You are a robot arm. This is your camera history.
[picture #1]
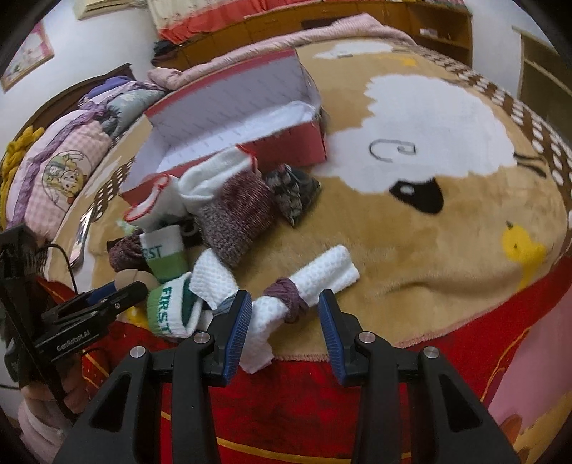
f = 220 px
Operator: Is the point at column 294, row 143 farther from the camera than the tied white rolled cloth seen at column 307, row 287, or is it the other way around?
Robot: It's the point at column 294, row 143.
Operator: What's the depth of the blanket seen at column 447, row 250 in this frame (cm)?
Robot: I'd say 13.8 centimetres.
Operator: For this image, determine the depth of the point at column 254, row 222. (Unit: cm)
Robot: 16.8 centimetres, roughly.
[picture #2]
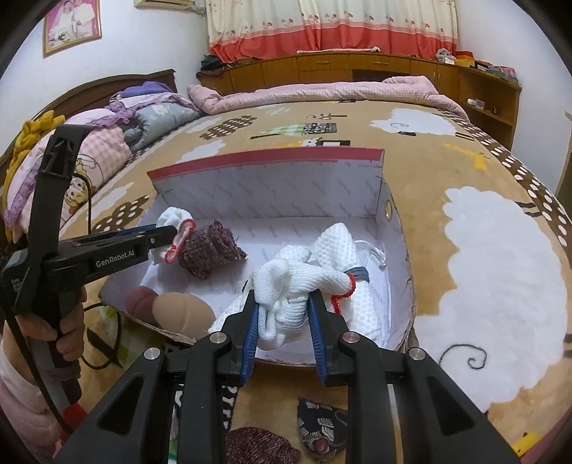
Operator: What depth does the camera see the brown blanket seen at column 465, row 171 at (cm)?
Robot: It's roughly 29.2 centimetres from the lens.
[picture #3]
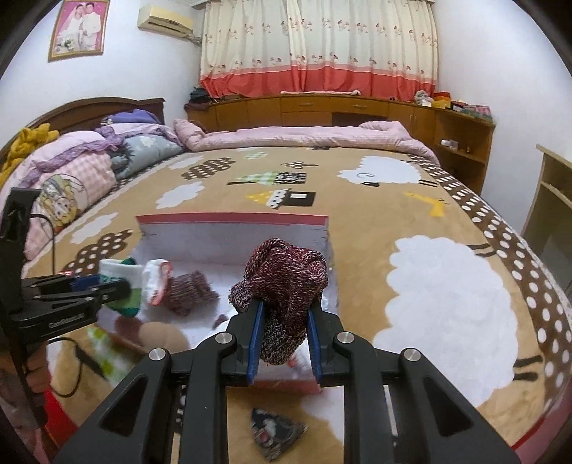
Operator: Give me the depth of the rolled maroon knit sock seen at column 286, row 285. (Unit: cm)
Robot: Roughly 10.7 centimetres.
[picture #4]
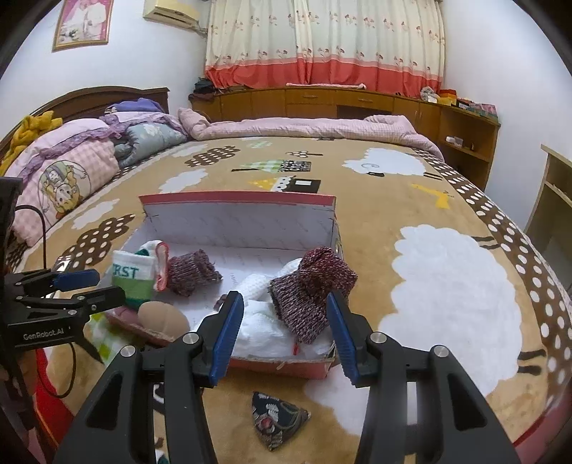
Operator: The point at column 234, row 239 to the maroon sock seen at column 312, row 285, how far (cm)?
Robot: Approximately 17.4 centimetres.
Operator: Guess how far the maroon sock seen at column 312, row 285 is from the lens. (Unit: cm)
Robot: That's 15.7 centimetres.
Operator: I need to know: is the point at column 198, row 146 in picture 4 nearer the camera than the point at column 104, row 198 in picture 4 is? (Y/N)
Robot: N
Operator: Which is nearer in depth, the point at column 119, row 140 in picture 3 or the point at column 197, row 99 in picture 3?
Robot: That's the point at column 119, row 140 in picture 3.
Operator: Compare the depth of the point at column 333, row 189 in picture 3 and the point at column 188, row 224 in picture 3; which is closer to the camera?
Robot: I'd say the point at column 188, row 224 in picture 3.
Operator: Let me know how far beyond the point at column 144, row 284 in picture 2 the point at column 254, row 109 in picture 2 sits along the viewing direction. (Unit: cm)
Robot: 67.3 centimetres.
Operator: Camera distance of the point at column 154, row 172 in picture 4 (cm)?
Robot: Maybe 73.3 centimetres.
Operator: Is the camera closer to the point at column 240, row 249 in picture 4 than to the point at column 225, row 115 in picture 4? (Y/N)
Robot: Y
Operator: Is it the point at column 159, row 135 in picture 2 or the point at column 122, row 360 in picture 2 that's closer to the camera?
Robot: Going with the point at column 122, row 360 in picture 2.
